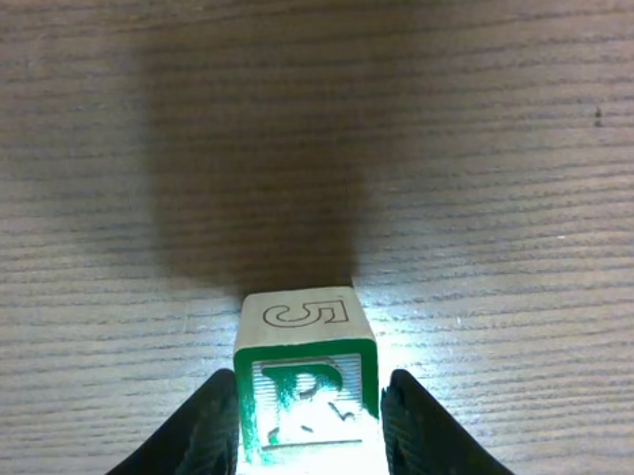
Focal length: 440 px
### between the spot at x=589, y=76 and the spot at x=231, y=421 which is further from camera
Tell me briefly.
The farther one is the spot at x=589, y=76.

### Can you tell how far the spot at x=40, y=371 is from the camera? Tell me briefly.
Its depth is about 12 cm.

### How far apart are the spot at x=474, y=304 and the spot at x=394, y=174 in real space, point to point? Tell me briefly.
Close to 4 cm.

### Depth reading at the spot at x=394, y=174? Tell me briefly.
About 11 cm from the camera.

